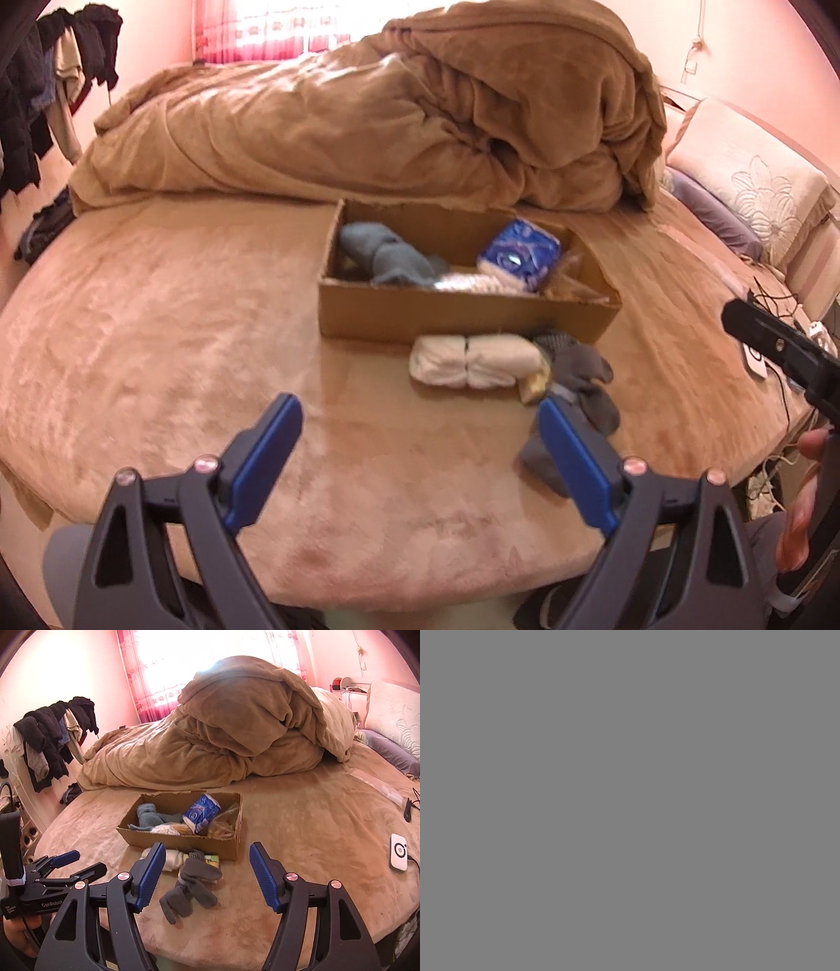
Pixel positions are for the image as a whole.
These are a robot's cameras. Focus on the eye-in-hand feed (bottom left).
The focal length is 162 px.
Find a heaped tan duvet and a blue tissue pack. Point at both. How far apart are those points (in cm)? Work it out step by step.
Heaped tan duvet: at (236, 735), depth: about 37.8 cm
Blue tissue pack: at (202, 812), depth: about 31.4 cm
Offset across the image: about 20.5 cm
Depth offset = 37.8 - 31.4 = 6.4 cm
Distance = sqrt(offset across the image^2 + depth offset^2) = sqrt(20.5^2 + 6.4^2) = 21.5 cm
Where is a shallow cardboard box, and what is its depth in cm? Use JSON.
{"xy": [184, 842], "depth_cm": 26.8}
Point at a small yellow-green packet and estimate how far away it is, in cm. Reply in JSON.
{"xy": [213, 860], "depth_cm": 25.9}
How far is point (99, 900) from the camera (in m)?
0.061
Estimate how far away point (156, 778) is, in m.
0.534
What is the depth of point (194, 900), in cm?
22.9
